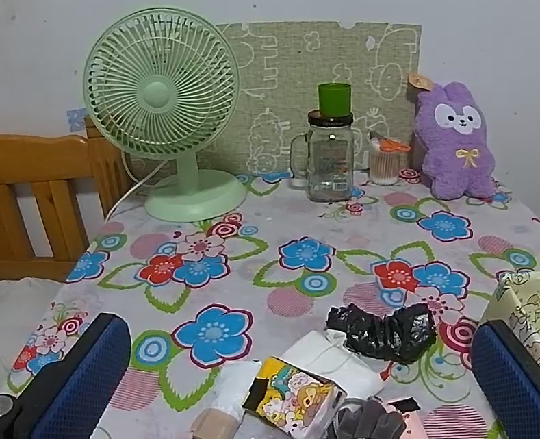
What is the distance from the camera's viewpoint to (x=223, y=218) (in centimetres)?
65.5

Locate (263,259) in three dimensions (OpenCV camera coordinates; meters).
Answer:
(-0.008, 0.053, 0.549)

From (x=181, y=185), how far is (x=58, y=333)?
0.34 metres

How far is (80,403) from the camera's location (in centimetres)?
8.3

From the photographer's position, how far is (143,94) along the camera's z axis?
0.51 metres

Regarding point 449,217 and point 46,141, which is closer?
point 449,217

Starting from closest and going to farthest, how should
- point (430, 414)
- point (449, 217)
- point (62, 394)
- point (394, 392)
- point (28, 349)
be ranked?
point (62, 394) → point (430, 414) → point (394, 392) → point (28, 349) → point (449, 217)

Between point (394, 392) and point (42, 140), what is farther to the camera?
point (42, 140)

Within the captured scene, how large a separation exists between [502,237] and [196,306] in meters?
0.43

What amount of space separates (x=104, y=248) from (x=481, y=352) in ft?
1.88

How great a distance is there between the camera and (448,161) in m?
0.66

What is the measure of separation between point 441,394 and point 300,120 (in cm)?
56.2

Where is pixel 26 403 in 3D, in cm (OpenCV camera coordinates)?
(-5.2, 3.9, 7.2)

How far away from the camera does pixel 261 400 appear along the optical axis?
31.8 centimetres

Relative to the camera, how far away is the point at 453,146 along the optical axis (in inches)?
25.81

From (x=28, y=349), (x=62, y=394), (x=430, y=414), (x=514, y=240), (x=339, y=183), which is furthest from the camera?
(x=339, y=183)

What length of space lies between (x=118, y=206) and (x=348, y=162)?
403 mm

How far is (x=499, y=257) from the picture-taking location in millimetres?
507

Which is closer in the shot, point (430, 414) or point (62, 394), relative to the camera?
point (62, 394)

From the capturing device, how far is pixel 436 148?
672 millimetres

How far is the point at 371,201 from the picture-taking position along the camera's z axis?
677mm

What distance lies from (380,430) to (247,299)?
0.24 meters

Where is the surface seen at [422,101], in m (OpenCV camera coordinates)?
(0.274, -0.213, 0.705)
